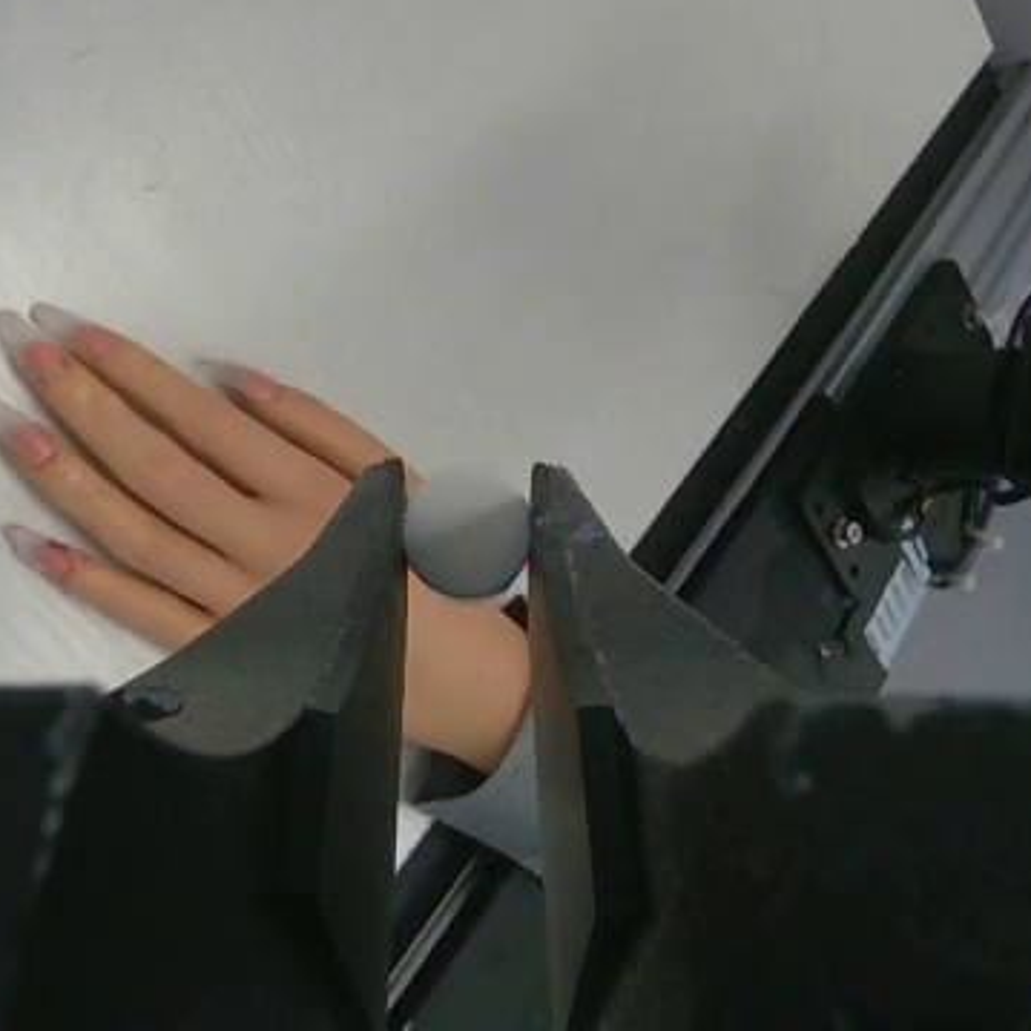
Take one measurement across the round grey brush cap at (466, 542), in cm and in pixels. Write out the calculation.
Actual size ≈ 1.5 cm
Edge pixels: (466, 469), (466, 598)
Size in pixels = 598 − 469 = 129 px
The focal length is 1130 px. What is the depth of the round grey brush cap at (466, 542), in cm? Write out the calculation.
Depth = focal length × actual size ÷ size in pixels = 1130 × 1.5 ÷ 129 = 13.1 cm
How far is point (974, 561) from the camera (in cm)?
61.2
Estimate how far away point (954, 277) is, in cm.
61.7
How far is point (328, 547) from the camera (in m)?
0.112
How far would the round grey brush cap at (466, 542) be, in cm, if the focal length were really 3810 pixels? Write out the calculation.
Depth = focal length × actual size ÷ size in pixels = 3810 × 1.5 ÷ 129 = 44.3 cm
